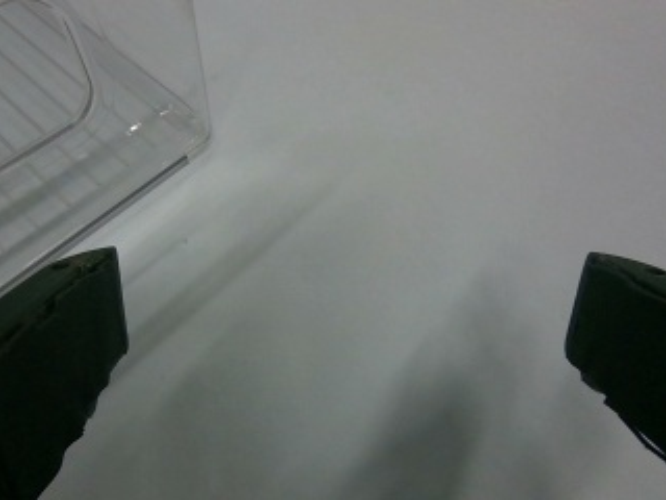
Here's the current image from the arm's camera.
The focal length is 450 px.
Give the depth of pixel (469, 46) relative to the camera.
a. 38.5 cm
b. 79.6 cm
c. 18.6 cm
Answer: c. 18.6 cm
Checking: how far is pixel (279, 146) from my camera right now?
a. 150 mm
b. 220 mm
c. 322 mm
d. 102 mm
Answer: a. 150 mm
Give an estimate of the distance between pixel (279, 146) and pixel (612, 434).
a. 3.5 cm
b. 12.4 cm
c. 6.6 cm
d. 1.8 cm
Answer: b. 12.4 cm
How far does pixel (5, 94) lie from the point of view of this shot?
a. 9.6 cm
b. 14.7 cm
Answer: b. 14.7 cm
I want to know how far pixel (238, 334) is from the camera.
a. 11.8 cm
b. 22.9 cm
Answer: a. 11.8 cm
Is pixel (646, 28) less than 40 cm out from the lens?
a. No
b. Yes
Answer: b. Yes
